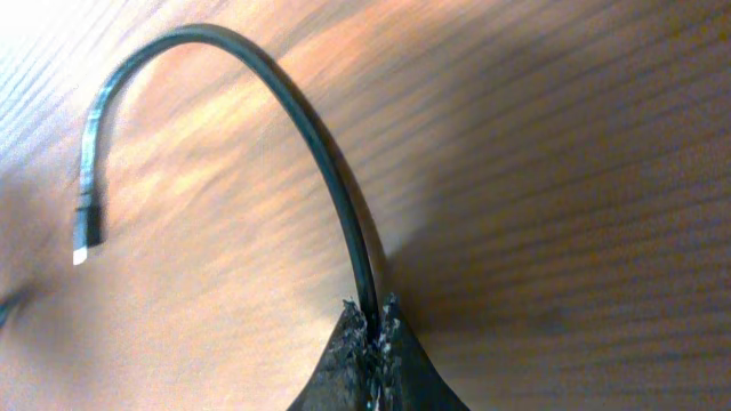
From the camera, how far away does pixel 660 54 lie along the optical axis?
0.065m

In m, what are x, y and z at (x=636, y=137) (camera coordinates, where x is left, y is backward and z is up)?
(-0.051, -0.068, 0.012)

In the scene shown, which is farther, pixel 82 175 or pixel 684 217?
pixel 82 175

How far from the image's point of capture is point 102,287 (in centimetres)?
17.0

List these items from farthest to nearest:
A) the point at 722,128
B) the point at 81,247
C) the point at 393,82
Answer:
1. the point at 81,247
2. the point at 393,82
3. the point at 722,128

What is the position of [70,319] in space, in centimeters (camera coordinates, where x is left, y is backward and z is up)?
(15.1, -19.0, -6.0)

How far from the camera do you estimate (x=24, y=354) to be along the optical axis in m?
0.224

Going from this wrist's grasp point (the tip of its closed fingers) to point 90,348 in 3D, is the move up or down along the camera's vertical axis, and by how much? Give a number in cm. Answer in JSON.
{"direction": "down", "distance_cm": 3.7}

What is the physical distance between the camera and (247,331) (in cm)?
12.4

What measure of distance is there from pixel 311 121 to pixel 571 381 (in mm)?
87

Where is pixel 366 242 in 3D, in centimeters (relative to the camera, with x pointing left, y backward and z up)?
(-0.1, -9.8, -1.0)

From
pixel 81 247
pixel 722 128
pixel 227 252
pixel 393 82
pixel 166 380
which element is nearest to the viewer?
pixel 722 128

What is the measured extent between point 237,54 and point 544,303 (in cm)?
10.7

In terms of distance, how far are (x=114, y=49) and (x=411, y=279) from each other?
0.147 meters

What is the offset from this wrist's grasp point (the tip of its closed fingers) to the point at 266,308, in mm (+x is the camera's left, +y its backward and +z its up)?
(30, -24, 1)

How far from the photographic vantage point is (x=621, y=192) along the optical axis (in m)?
0.070

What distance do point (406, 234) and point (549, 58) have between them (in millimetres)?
49

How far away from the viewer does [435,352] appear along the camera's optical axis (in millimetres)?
92

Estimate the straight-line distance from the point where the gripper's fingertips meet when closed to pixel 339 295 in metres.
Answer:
0.014

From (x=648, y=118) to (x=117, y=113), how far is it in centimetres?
17.4

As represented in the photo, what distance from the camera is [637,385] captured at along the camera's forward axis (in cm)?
7.1

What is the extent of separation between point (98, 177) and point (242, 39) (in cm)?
10.1

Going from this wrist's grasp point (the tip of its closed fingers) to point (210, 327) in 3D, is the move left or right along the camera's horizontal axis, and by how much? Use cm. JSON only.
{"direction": "left", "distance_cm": 5.5}

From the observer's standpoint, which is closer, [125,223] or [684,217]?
[684,217]

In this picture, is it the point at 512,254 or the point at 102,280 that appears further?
the point at 102,280

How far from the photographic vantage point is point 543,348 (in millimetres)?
79

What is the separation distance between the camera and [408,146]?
90 millimetres
